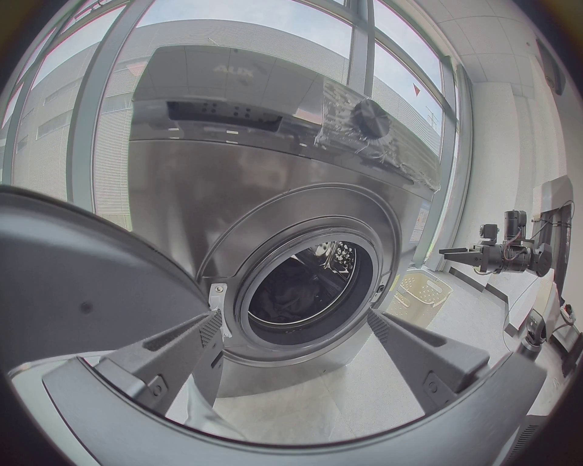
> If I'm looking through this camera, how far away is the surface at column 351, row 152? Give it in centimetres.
That's 18.4 cm.
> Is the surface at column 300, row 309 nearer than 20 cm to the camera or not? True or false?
false
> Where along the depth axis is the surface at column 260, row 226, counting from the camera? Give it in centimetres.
19.2 cm from the camera.
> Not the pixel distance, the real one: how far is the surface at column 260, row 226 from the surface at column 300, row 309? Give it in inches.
About 13.3 in, straight-line.
